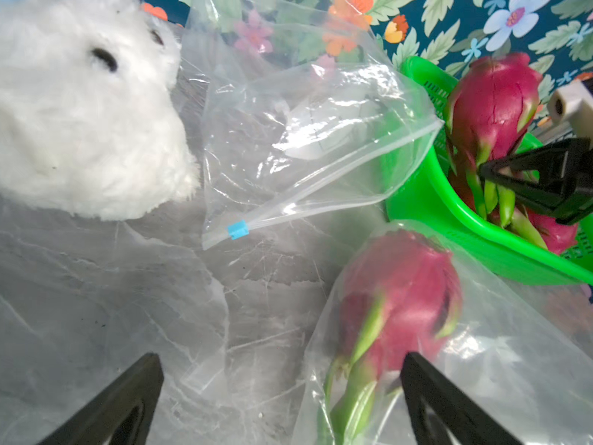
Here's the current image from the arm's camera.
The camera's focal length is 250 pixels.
sideways offset the white plush toy at x=57, y=115 vs gripper
No need to be exact.
Answer:
0.11 m to the left
I need the approach-axis distance from the fingertips to the white plush toy at x=57, y=115. No need to be exact.
Answer:
~0.06 m
How far must the end effector travel sideways and vertically to aim directly at the empty bag at x=307, y=134? No need to be exact.
Answer:
0.02 m to the right, 0.06 m up
